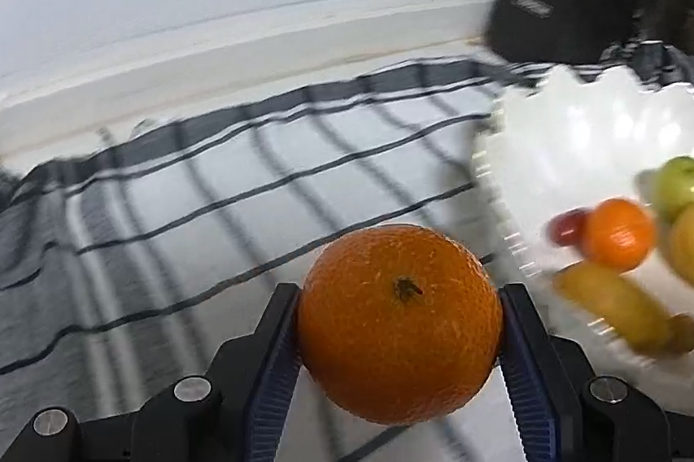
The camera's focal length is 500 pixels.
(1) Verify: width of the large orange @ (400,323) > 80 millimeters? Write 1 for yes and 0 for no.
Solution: 0
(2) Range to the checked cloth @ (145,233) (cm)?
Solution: It's roughly 28.6 centimeters from the lens.
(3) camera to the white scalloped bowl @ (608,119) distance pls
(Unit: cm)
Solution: Looks like 36.8 centimeters.
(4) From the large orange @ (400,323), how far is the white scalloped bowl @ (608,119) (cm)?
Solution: About 32.7 centimeters apart.
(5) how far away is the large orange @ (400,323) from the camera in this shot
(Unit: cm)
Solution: Roughly 9.3 centimeters from the viewpoint.
